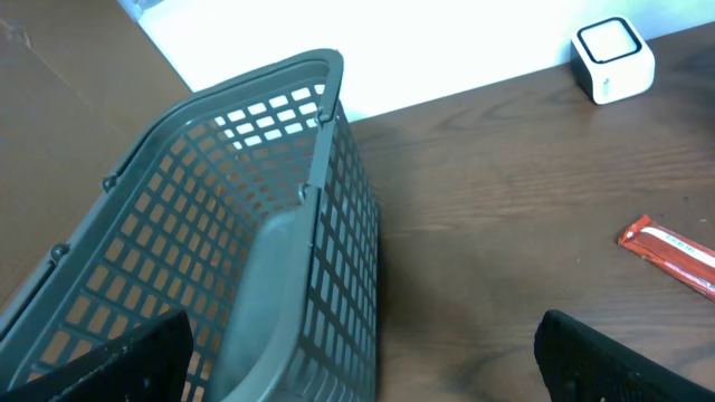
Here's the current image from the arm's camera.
**Question:** depth of point (423,154)
Use meters.
**Answer:** 0.673 meters

**Question:** Based on this photo, what's the distance between point (477,374) and point (637,298) (meters)?
**Answer:** 0.193 meters

**Question:** Okay, point (477,374) versus point (416,299): which one's closer to the camera?
**Answer:** point (477,374)

**Question:** Which is the closer of the two, point (637,298) or point (249,359)?
**Answer:** point (637,298)

**Question:** Where along the depth axis is point (264,80), counting from the camera (meters)?
**Answer:** 0.479 meters

**Question:** Depth to point (559,211), please. Use meters.
**Answer:** 0.495 meters

**Question:** Distance between point (264,80) and point (416,299) please
Use meters.
**Answer:** 0.355 meters

